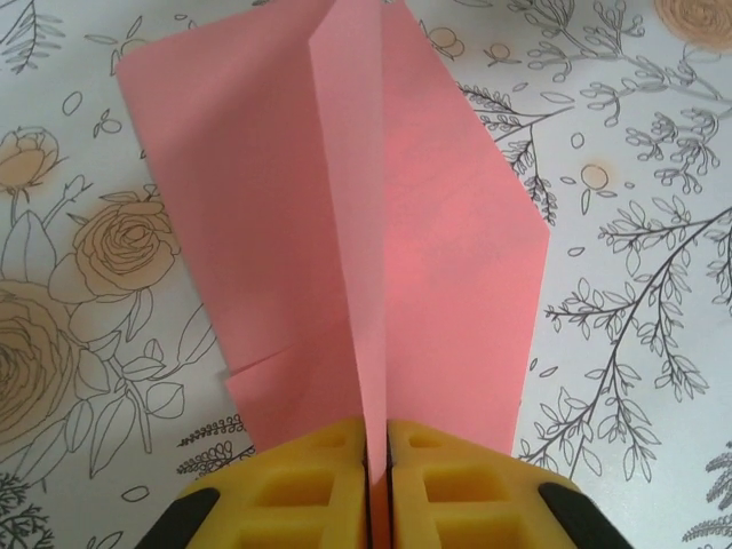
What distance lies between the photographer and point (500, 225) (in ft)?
0.43

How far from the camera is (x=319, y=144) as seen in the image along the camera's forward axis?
130mm

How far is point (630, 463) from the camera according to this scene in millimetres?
113

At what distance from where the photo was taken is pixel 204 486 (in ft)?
0.21

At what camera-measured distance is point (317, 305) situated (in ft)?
0.38

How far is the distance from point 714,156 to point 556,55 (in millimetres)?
63

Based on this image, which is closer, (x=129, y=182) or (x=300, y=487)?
(x=300, y=487)

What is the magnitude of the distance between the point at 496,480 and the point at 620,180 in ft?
0.38

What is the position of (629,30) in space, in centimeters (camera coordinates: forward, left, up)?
(16.4, -9.7, 9.1)

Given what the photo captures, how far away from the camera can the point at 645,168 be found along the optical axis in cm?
14.4

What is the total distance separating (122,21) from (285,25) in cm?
5.1

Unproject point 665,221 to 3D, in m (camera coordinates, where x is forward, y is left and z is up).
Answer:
(0.138, -0.092, 0.017)

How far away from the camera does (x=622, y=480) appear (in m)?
0.11

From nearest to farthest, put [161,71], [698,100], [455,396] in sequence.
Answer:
[455,396] → [161,71] → [698,100]

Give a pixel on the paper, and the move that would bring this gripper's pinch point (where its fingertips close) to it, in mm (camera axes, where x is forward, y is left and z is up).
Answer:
(446, 229), offset (35, -20, 48)

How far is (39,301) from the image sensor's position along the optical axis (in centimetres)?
10.9

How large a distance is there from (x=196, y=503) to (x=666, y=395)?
0.12m

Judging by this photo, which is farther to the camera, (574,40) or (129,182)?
(574,40)
